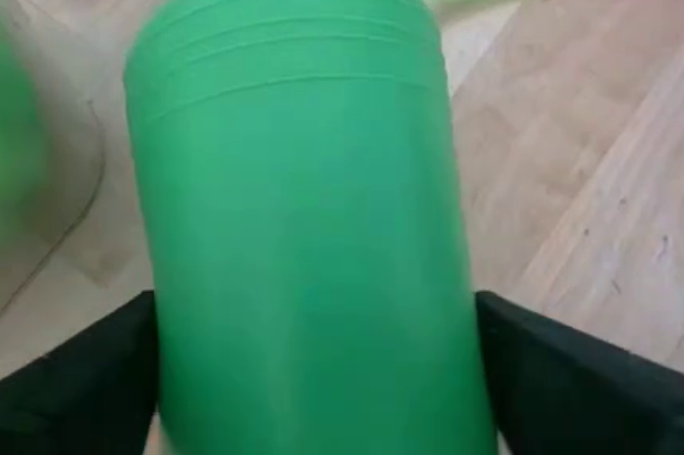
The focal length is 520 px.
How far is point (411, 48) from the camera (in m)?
0.086
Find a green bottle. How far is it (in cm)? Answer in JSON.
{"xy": [326, 395], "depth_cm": 7.5}
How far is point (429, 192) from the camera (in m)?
0.084
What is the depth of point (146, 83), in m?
0.088
